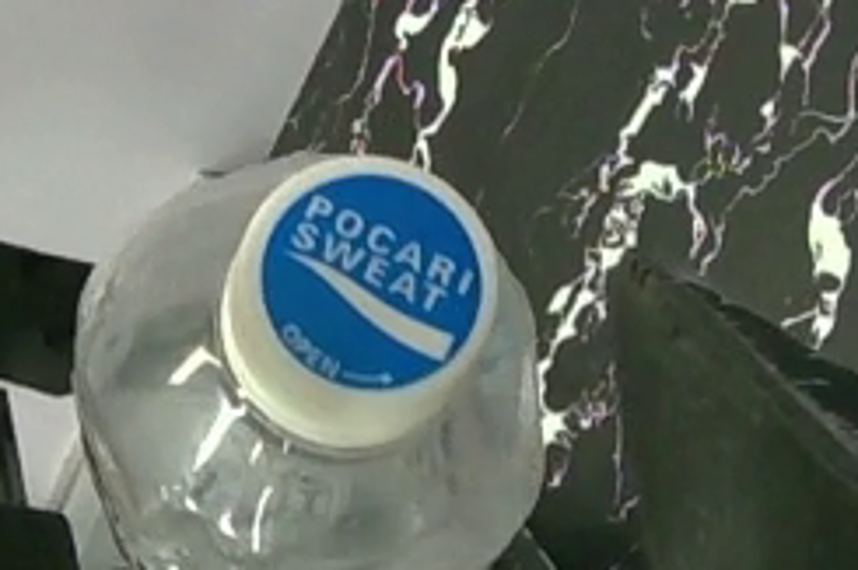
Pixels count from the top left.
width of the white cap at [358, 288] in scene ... 2.8 centimeters
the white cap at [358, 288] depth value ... 15.1 centimeters
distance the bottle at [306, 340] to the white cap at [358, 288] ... 0.8 centimeters
